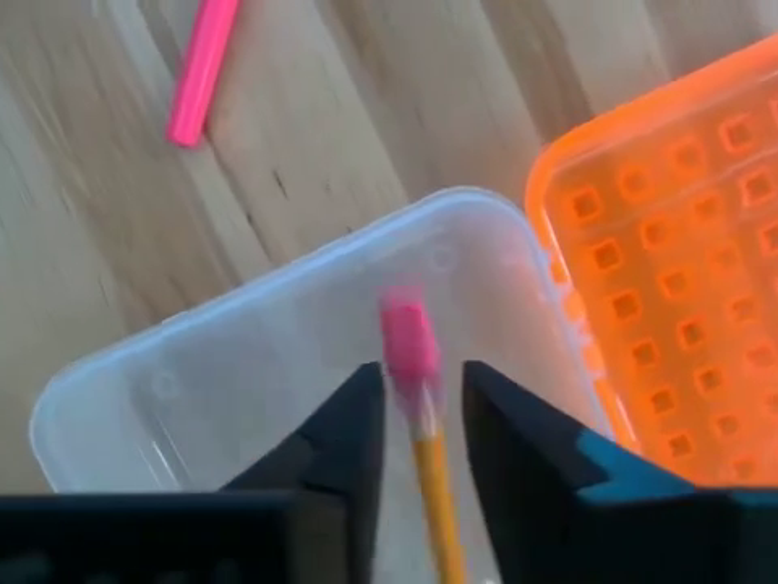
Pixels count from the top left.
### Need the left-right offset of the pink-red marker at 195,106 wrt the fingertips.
Something like 6.3 cm left.

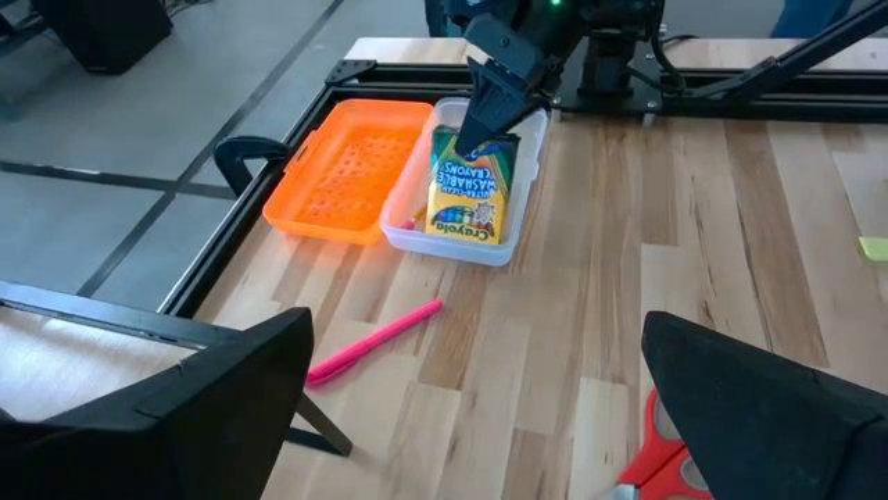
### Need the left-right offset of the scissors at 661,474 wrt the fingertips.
Something like 13.0 cm right.

